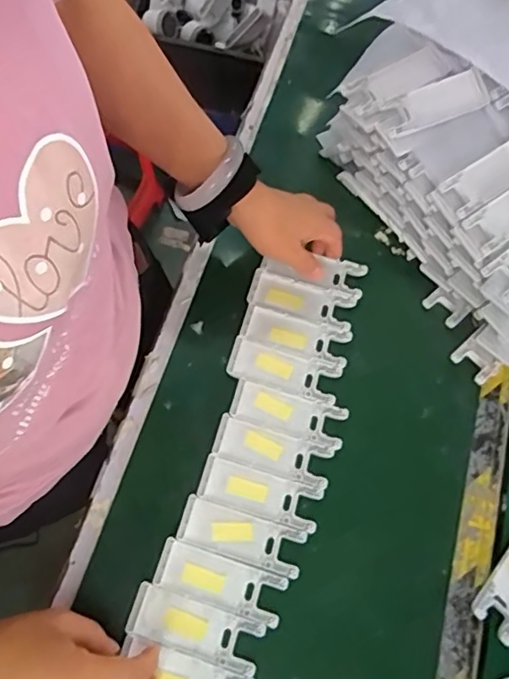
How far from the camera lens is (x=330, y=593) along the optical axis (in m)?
0.479

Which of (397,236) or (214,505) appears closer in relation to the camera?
(214,505)

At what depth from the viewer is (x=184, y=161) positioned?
0.458 m

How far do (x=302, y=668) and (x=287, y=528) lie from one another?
10.7cm

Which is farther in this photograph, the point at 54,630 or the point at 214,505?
the point at 214,505

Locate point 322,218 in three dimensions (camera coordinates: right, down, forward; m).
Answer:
(0.064, -0.116, 0.543)

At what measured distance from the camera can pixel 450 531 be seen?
51.6cm

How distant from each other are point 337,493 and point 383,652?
0.131 m

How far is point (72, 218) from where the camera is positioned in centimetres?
23.7

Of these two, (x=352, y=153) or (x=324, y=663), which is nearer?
(x=324, y=663)

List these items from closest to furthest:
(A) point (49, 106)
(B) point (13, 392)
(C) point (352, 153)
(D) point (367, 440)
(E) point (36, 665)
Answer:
(A) point (49, 106)
(B) point (13, 392)
(E) point (36, 665)
(D) point (367, 440)
(C) point (352, 153)

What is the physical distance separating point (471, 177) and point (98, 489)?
452 millimetres

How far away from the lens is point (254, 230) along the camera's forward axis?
495 mm

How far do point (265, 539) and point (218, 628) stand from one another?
3.13 inches

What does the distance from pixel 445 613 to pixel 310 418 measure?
200 mm

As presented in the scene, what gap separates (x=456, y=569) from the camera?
50.6 cm

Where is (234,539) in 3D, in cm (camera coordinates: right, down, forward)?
(-1.8, 17.3, 48.1)

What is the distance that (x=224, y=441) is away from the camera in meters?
0.505

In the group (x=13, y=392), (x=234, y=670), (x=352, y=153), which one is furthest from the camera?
(x=352, y=153)

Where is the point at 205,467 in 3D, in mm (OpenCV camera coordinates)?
(-45, 114, 495)

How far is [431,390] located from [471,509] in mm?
115

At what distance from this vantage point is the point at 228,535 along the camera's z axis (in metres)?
0.481

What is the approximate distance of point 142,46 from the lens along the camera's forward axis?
1.359 feet
